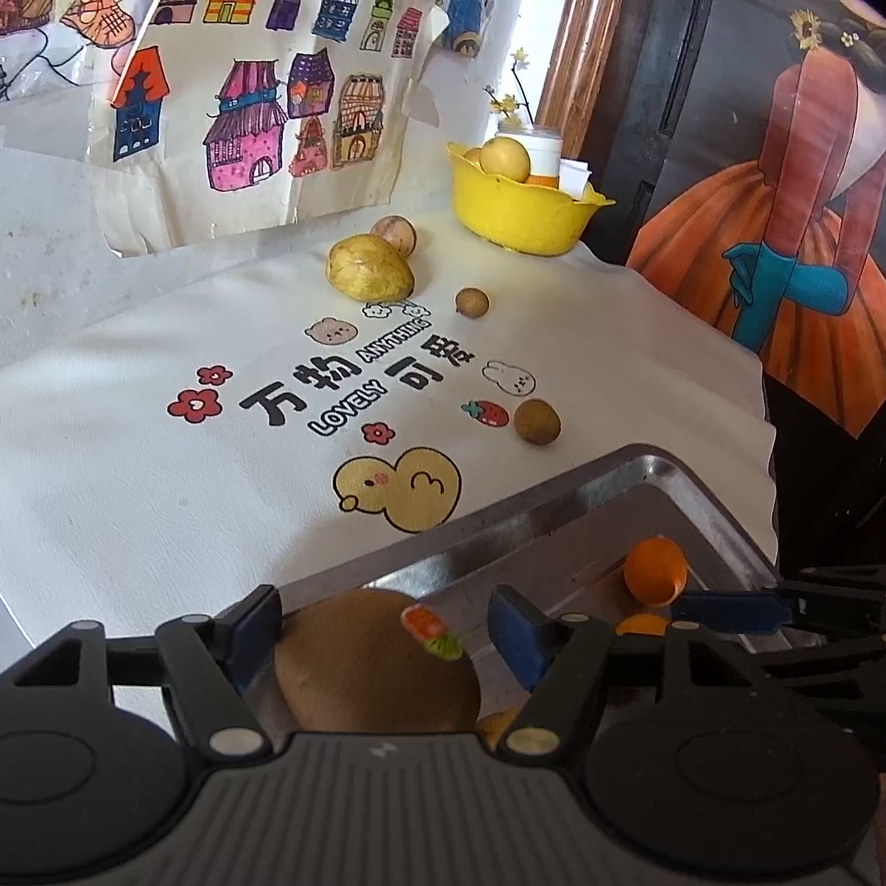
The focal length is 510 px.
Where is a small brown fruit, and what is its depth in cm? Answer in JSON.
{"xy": [536, 422], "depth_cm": 29.7}
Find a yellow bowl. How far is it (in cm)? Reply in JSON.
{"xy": [536, 219], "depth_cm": 50.4}
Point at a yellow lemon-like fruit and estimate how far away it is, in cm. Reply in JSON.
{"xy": [366, 268], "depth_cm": 36.4}
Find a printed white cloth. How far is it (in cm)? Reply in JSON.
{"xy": [241, 432], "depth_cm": 26.8}
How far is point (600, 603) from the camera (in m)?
0.215
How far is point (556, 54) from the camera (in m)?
0.484
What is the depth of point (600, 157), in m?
0.701
